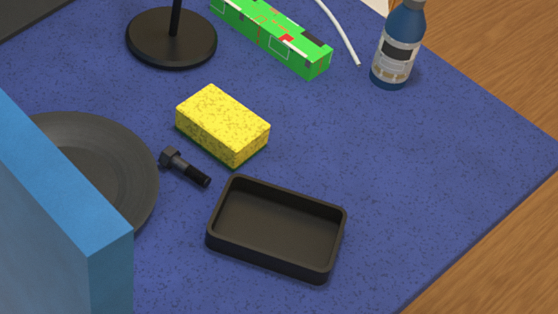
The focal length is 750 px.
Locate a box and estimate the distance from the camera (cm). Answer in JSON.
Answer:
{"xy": [274, 33], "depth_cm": 105.6}

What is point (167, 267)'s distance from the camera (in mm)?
820

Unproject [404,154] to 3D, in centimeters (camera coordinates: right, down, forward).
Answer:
(16.5, -0.4, 99.0)

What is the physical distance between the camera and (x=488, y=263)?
2054 mm

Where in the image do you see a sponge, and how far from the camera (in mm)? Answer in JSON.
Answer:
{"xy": [221, 127], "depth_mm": 916}

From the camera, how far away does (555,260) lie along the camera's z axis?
82.65 inches

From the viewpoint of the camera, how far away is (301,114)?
3.315 feet

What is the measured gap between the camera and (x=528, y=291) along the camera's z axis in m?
2.014

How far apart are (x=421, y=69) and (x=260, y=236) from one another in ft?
1.331

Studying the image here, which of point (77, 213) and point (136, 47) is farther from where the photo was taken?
point (136, 47)

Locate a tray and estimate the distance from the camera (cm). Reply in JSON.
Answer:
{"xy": [276, 229], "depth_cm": 87.3}

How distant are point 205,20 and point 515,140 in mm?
469

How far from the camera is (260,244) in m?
0.855

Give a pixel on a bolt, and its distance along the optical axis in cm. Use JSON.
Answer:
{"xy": [182, 166], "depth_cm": 89.4}

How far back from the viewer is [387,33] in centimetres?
101.0

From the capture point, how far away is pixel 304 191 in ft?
3.023

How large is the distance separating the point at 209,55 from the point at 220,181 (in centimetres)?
21.5

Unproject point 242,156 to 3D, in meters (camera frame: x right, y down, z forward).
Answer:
(-0.045, -0.001, 0.914)

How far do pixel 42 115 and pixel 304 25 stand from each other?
0.423 m

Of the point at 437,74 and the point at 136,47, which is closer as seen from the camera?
the point at 136,47

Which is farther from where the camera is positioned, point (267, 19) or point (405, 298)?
point (267, 19)
